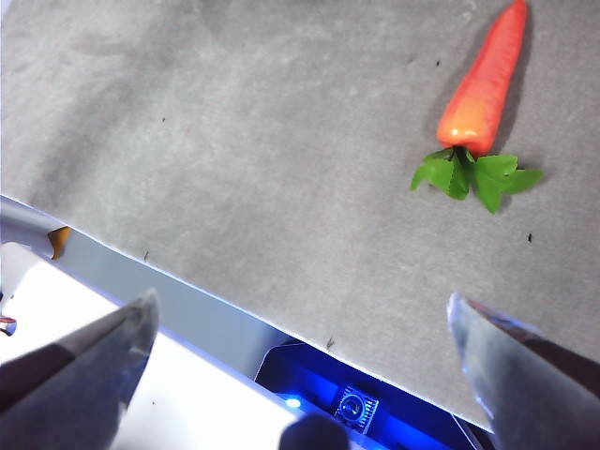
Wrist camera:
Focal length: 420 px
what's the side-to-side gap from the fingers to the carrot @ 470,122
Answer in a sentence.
The left/right displacement of the carrot @ 470,122 relative to the tool tip is 0.115 meters right.
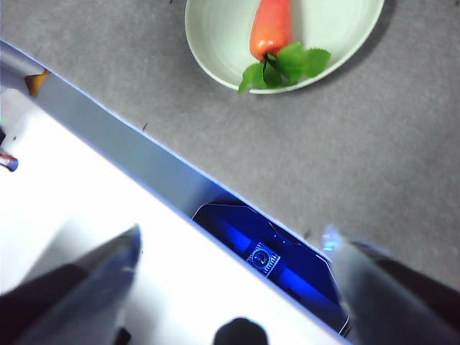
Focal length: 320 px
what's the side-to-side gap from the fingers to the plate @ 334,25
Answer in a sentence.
The left/right displacement of the plate @ 334,25 relative to the tool tip is 0.099 meters right.
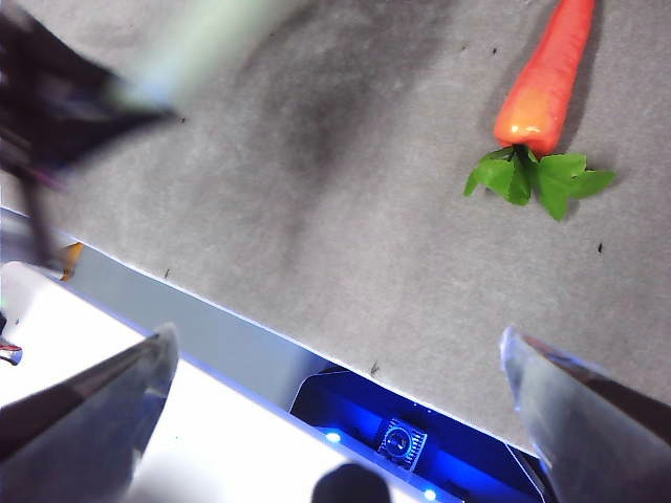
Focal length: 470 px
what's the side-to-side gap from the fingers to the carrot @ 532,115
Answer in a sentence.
The left/right displacement of the carrot @ 532,115 relative to the tool tip is 0.116 meters right.
